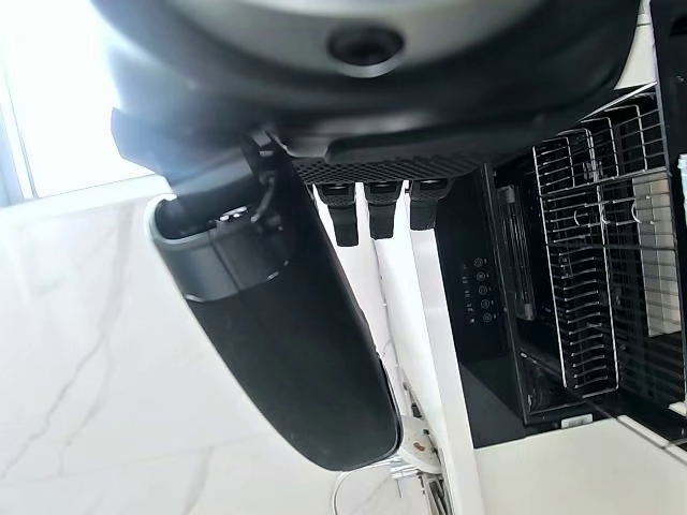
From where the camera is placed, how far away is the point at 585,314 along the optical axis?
1.793 ft

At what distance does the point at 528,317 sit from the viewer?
1.798 feet

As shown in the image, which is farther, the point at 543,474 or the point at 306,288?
the point at 543,474

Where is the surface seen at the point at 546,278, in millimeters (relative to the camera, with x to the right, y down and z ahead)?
(342, 16, 543)

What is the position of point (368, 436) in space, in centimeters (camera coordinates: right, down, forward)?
(0.6, 4.2, 8.1)

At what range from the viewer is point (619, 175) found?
502 millimetres

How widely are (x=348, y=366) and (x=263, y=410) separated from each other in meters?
0.024

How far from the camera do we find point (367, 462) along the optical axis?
0.086m

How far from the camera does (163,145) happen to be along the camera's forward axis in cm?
5.4

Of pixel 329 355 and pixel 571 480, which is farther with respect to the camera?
pixel 571 480

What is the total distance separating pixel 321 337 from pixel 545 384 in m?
0.628

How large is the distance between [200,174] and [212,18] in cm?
2.4

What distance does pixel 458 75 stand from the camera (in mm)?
47

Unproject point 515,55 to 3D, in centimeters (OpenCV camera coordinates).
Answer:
(2.4, -3.0, 4.5)

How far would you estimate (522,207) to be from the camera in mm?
533

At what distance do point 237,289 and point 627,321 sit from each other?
2.306 feet

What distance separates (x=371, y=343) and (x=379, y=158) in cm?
4.3

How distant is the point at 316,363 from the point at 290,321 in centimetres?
1.2

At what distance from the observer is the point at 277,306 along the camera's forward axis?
0.205 feet

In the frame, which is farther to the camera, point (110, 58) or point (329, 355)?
point (329, 355)

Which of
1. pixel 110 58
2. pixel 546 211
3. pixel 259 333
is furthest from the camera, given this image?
pixel 546 211

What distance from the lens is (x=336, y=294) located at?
0.069 m

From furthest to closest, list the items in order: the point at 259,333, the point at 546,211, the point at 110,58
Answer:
the point at 546,211
the point at 259,333
the point at 110,58
